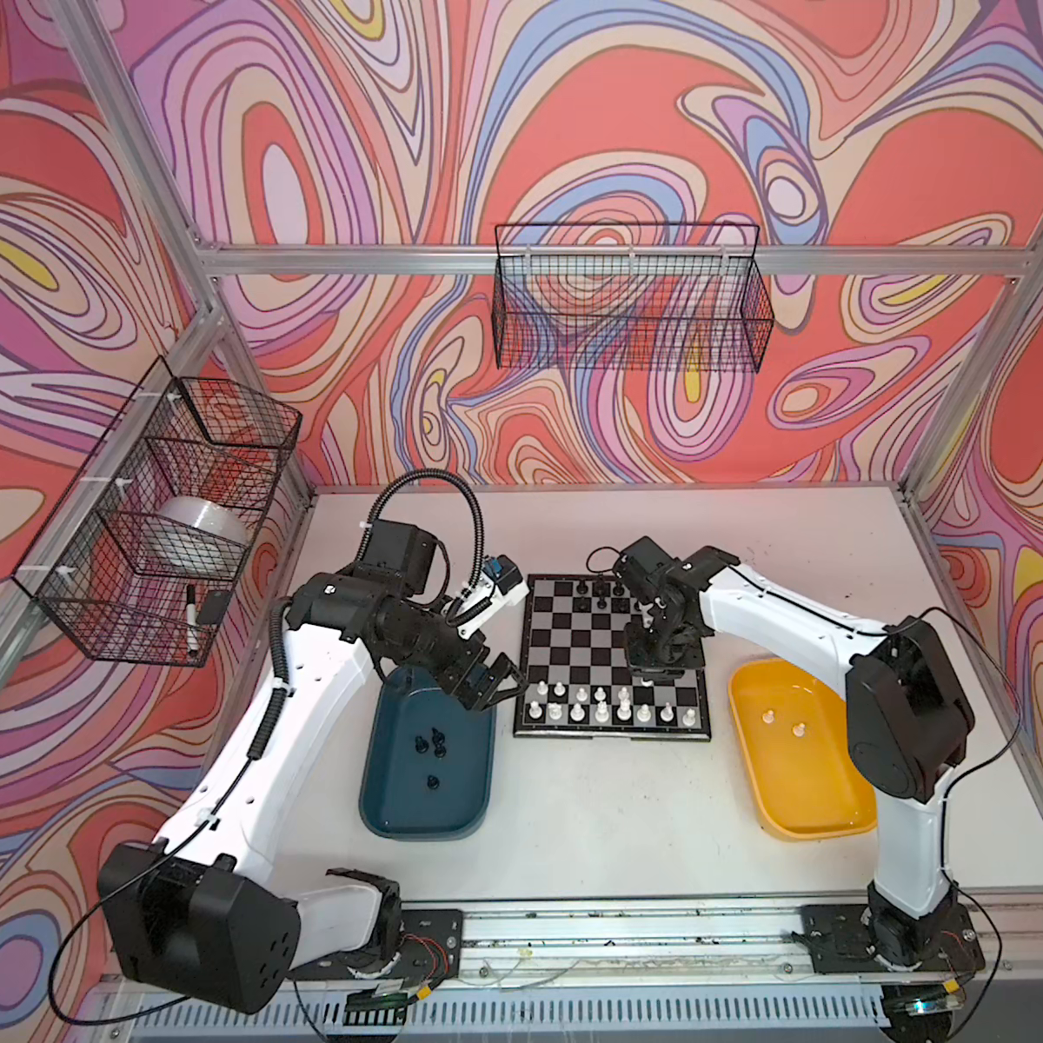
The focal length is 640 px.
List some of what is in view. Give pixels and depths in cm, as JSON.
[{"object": "black pieces in teal tray", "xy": [439, 744], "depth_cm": 89.2}]
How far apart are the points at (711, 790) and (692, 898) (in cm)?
13.7
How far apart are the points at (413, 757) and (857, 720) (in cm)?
60.7
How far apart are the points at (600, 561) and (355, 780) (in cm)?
42.1
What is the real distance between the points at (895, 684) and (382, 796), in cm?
66.1
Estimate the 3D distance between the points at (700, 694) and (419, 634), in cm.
48.1
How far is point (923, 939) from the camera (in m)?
0.640
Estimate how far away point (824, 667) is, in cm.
55.7
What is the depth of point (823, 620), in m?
0.571
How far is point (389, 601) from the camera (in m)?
0.540
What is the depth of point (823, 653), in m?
0.551
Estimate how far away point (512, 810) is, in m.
0.862
